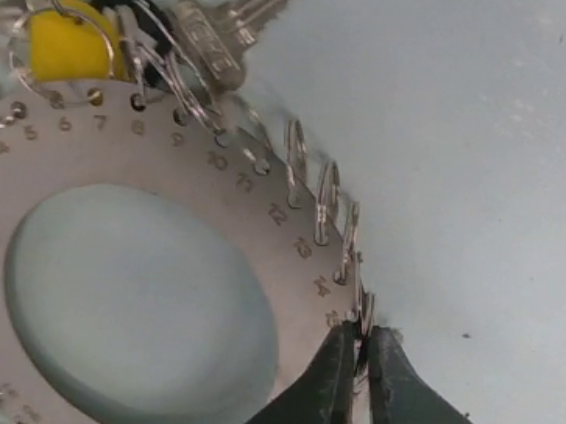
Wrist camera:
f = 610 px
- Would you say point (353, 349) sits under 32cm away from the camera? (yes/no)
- Yes.
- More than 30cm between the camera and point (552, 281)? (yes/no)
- No.
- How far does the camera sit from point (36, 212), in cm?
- It's roughly 18.7cm from the lens.
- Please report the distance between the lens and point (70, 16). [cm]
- Approximately 15.7cm.
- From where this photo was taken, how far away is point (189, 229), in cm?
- 18.1cm.
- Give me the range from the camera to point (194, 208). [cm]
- Maybe 16.8cm.
